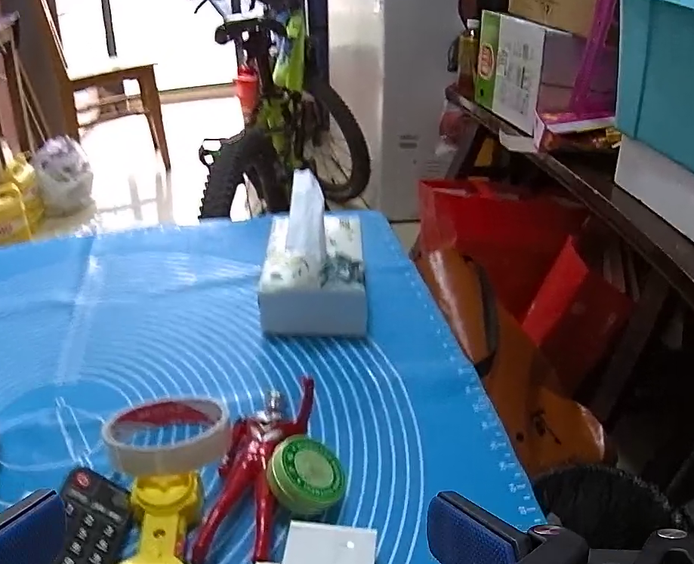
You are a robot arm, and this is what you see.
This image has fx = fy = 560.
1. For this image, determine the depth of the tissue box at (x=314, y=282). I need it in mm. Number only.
460
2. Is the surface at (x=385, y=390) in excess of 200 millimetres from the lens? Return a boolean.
True
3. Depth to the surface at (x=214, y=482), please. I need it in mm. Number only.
345
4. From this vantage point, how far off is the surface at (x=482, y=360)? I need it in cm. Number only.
69.2
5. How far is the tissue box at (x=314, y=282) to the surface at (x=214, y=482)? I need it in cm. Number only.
18.3
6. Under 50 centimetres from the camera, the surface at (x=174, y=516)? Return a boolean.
True
